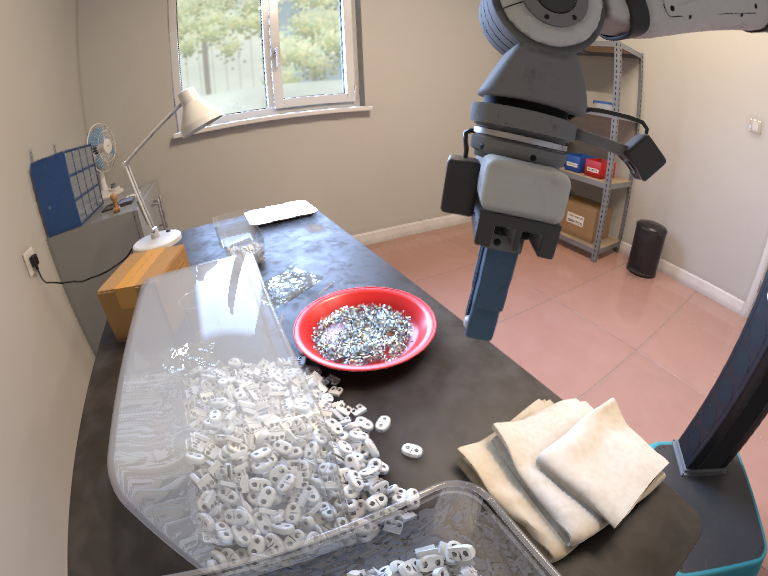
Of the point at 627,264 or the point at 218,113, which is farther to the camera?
the point at 627,264

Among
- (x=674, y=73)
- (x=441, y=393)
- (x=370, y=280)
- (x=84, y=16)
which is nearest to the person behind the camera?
(x=441, y=393)

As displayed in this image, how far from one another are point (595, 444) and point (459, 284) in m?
1.87

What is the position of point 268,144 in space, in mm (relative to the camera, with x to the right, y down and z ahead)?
(-727, -904, 2089)

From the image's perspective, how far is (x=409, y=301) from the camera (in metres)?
0.60

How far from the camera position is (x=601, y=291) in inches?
79.56

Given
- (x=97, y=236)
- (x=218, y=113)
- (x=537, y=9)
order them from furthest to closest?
(x=97, y=236) > (x=218, y=113) > (x=537, y=9)

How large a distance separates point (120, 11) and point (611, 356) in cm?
324.0

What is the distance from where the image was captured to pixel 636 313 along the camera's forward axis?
178.5cm

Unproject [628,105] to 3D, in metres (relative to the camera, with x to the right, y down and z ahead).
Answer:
(1.835, -1.370, 2.056)

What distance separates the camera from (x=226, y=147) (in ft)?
6.46

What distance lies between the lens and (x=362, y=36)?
202.4 cm

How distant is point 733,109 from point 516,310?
80.22 inches

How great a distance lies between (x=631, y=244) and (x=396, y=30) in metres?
2.40

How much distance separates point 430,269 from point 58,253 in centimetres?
206.3

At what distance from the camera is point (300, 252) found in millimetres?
860

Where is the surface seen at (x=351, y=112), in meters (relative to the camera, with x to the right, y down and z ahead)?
(-0.219, -1.182, 2.247)

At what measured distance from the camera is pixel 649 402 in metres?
1.21

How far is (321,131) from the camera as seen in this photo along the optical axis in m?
2.21

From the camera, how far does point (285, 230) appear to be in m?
1.00

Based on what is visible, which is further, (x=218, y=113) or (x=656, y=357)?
(x=656, y=357)

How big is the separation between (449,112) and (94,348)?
2773 mm

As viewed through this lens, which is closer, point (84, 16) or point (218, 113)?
point (218, 113)
